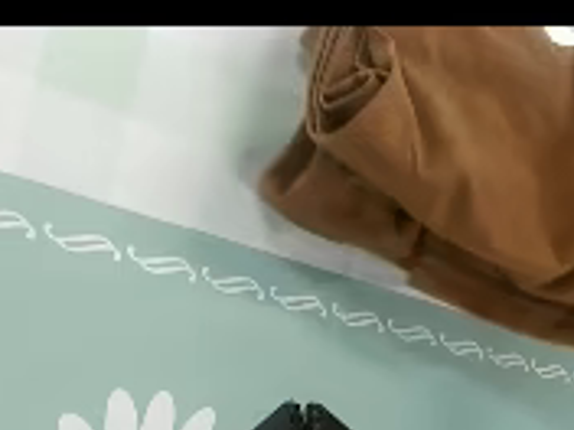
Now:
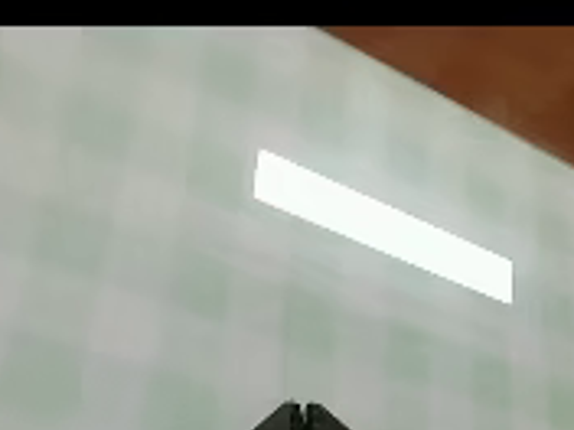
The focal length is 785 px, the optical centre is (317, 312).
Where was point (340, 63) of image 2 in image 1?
out of view
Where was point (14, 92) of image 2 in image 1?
out of view
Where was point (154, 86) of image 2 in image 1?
out of view
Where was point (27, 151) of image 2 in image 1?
out of view
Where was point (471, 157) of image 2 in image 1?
out of view
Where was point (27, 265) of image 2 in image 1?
out of view
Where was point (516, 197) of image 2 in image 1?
out of view
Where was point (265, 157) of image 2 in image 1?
out of view
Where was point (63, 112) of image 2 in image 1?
out of view
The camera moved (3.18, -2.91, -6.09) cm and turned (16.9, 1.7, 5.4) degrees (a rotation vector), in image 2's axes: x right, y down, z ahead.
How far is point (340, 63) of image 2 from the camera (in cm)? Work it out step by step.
In image 1: out of view, so can't triangulate
Estimated depth ≈ 59.4 cm
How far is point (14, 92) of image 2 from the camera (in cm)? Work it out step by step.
In image 1: out of view, so can't triangulate
Estimated depth ≈ 44.2 cm
